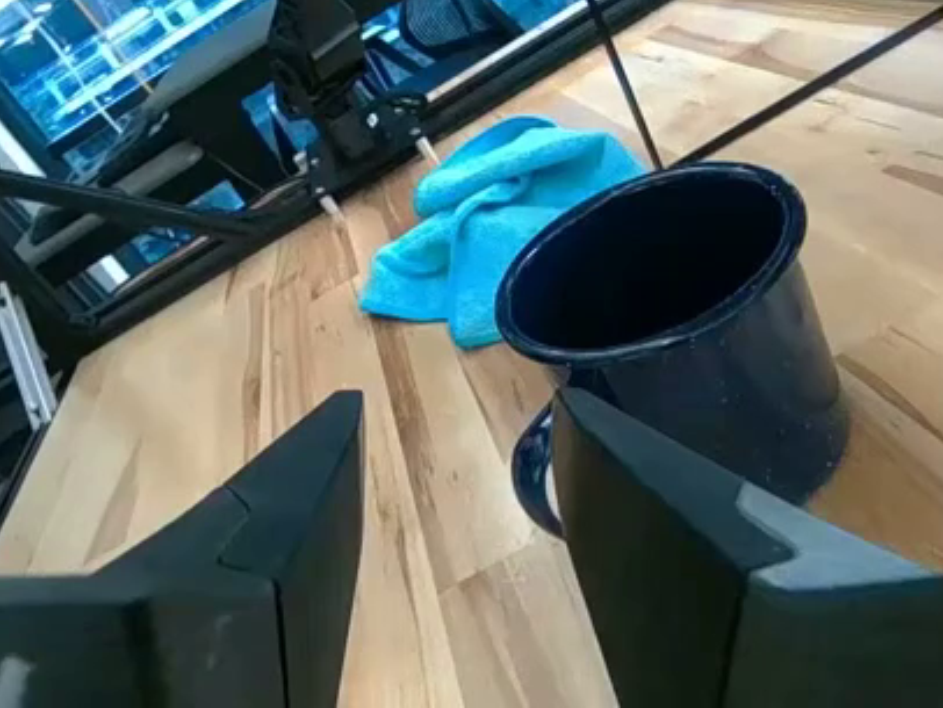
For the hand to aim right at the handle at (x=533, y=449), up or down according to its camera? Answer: down
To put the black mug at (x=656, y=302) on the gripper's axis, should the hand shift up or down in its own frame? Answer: down
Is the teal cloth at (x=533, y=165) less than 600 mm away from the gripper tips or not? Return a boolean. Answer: True
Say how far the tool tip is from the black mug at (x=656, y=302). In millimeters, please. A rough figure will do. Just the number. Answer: 215
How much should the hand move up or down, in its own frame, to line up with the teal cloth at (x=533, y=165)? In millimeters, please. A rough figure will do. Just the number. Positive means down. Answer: 42
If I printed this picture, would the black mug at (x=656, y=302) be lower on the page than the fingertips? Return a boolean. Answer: False
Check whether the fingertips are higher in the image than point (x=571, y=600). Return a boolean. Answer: True
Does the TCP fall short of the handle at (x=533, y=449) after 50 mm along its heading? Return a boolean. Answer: True
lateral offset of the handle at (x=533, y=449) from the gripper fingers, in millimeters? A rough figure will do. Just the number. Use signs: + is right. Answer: 33
